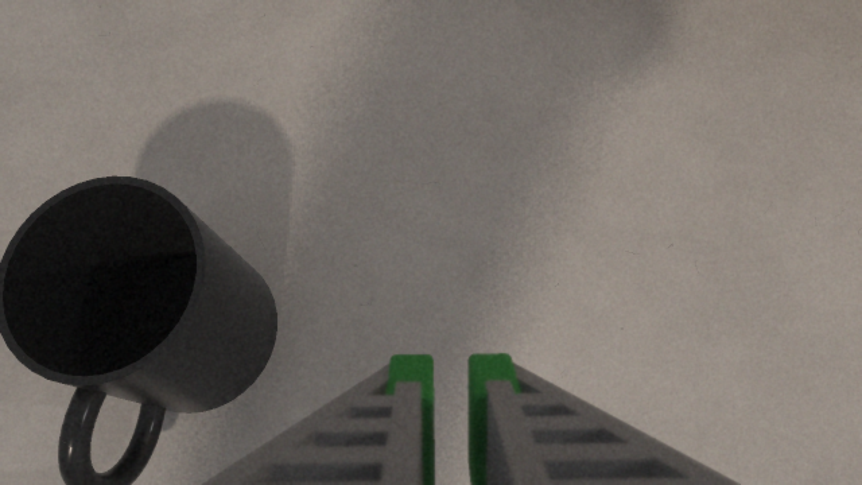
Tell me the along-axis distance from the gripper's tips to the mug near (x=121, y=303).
Roughly 21.1 cm.
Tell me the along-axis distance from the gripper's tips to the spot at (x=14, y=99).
Roughly 28.2 cm.
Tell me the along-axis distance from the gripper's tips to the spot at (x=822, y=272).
Roughly 19.9 cm.
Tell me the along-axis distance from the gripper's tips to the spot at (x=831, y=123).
Roughly 23.5 cm.
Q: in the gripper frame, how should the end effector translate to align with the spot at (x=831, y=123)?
18.0 cm to the right, then 2.9 cm up.
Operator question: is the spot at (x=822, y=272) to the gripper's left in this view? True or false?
False.
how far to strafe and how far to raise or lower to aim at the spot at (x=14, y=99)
21.5 cm to the left, then 3.9 cm up.
